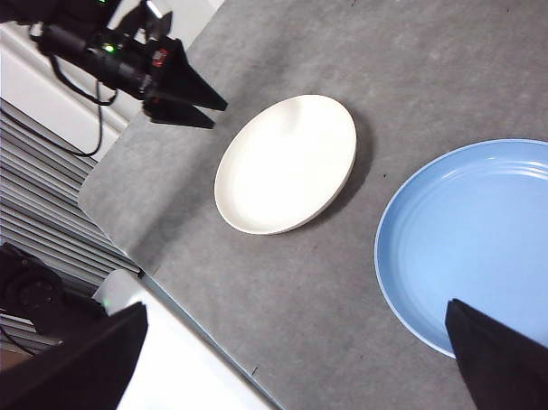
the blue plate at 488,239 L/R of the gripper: Right.
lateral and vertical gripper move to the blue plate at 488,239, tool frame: Right 16.5 cm / down 7.6 cm.
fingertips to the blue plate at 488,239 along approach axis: 21.8 cm.
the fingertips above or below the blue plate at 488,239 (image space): Below.
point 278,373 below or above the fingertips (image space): Below.
